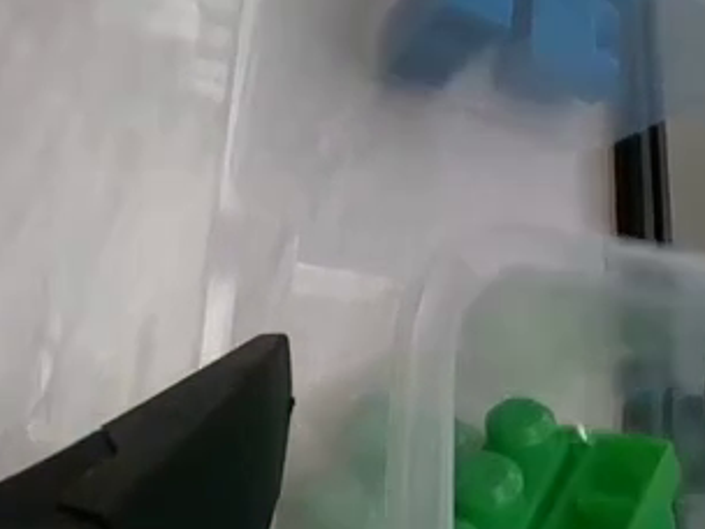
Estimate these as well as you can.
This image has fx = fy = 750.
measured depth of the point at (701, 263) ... 19 centimetres.
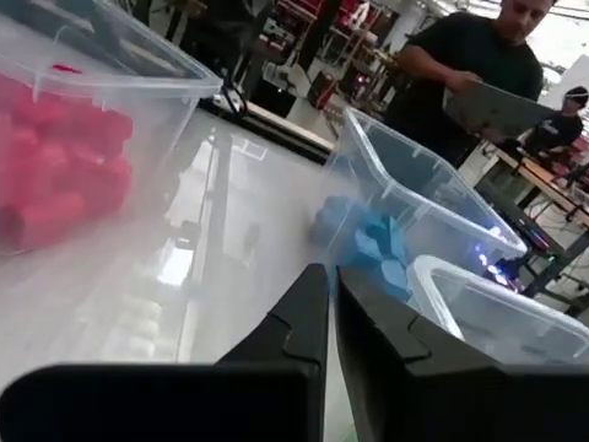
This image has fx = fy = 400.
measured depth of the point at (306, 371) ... 4 centimetres.
